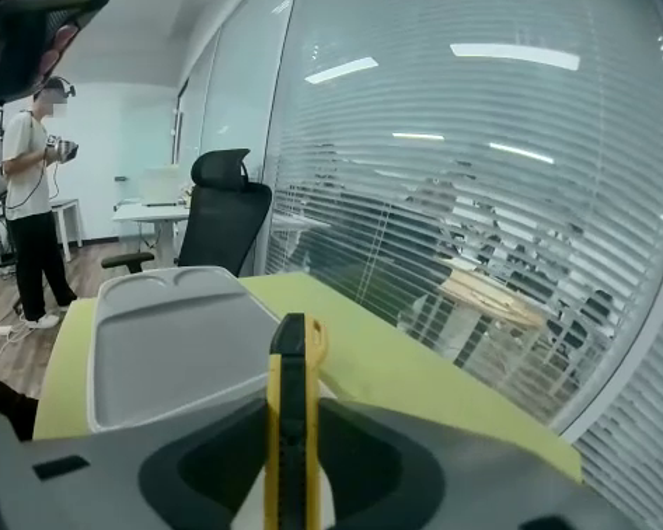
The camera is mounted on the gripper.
Prompt: How far into the scene is the yellow-and-black utility knife at [288, 354], counting from the camera? Tell me briefly.
Response: Approximately 110 mm.

Prompt: Find the depth of point [286, 104]. Tell me briefly.
Response: Its depth is about 686 mm.

Prompt: I want to know how far point [108, 196] is from the camera. Tell me briefly.
Response: Roughly 2111 mm.

Prompt: Which sits further from the lens, point [258, 445] or point [157, 159]? Tell me briefly.
Response: The farther one is point [157, 159].

Prompt: point [478, 314] further from lens than point [376, 156]
Response: nope

Prompt: What's the distance to point [307, 269] from the camera position? Tell me briefly.
Response: Looks like 699 mm.

